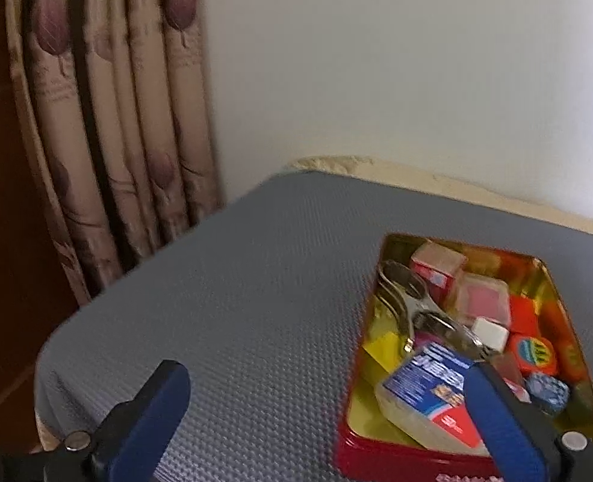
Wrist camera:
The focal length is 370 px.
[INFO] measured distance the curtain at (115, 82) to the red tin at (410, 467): 28.8 in
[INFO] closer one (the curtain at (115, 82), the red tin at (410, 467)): The red tin
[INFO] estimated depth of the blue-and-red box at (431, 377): 8.4 in
